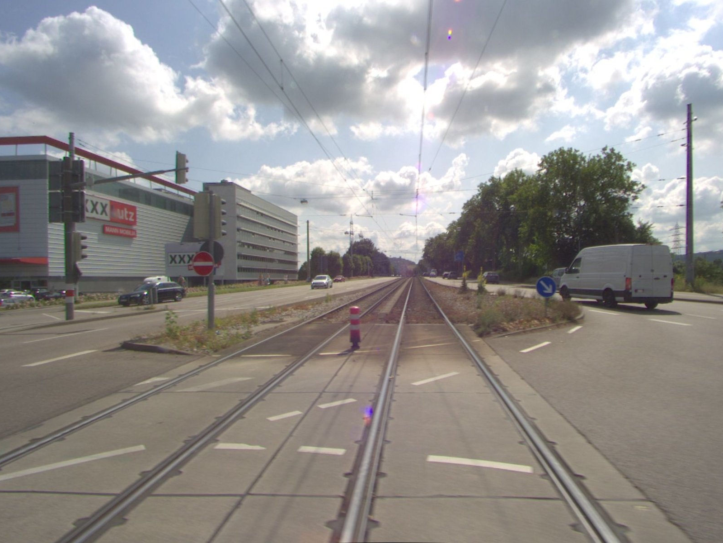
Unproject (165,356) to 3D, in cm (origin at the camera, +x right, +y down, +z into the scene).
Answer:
(-362, 152, 843)

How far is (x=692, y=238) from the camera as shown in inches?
1138

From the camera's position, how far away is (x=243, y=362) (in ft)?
25.2

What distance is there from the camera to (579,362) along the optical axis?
7166 millimetres

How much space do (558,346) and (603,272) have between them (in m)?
11.4

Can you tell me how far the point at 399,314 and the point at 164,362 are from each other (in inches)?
429

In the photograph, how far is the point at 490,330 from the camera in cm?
1030

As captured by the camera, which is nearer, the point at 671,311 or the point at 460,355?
the point at 460,355

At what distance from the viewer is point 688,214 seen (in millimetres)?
29084

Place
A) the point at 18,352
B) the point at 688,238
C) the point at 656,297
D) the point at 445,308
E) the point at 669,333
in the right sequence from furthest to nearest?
1. the point at 688,238
2. the point at 445,308
3. the point at 656,297
4. the point at 669,333
5. the point at 18,352

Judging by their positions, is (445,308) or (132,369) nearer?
(132,369)

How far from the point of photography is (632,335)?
9.94m

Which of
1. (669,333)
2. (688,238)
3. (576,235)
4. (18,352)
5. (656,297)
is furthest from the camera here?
(576,235)

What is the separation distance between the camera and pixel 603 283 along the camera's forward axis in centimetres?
1808

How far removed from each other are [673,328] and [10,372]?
14609mm

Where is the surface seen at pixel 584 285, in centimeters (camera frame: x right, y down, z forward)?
(1013, 60, 1957)

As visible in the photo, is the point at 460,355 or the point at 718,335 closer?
the point at 460,355

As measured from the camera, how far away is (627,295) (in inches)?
653

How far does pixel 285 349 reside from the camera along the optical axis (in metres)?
9.00

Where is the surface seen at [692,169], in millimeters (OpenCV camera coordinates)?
(22569, -6654, 29039)

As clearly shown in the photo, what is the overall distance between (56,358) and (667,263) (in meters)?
18.9

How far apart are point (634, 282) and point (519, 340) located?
9.80 m

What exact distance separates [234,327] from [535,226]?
42.8 m
